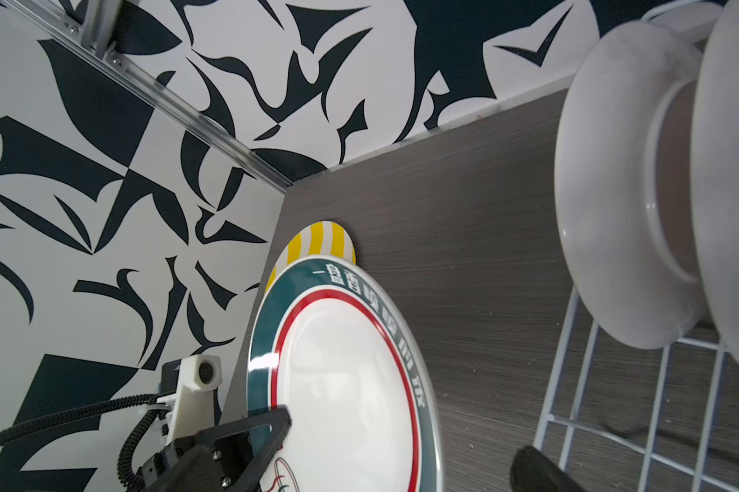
Which way should the end effector shift to line up with the white-backed plate at (622, 142), left or right? Use a full sentence.
=> In the photo, the white-backed plate at (622, 142) is found to the right of the gripper.
Sideways move to line up with the larger plate at (352, 482), please. Use centimeters. Use a full sentence.
=> The sideways correction needed to align the end effector with the larger plate at (352, 482) is 1.7 centimetres to the left.
How far forward along the approach axis does the white-backed plate at (622, 142) sit relative to the gripper's fingertips? Use centimeters. Use a full sentence.
=> Projected onto the approach axis, the distance from the fingertips to the white-backed plate at (622, 142) comes to 12.2 centimetres.
fingertips to the larger plate at (352, 482), forward component along the tool axis only? Use centimeters. Use a full sentence.
=> Looking down the gripper's axis, the fingertips are behind the larger plate at (352, 482) by 7.3 centimetres.
What is the up/down distance the TCP must travel in the tool frame to align with the larger plate at (352, 482)? Use centimeters. Use a full sentence.
=> In the wrist camera image, the vertical offset of the larger plate at (352, 482) from the gripper's pointing line is 12.2 centimetres down.
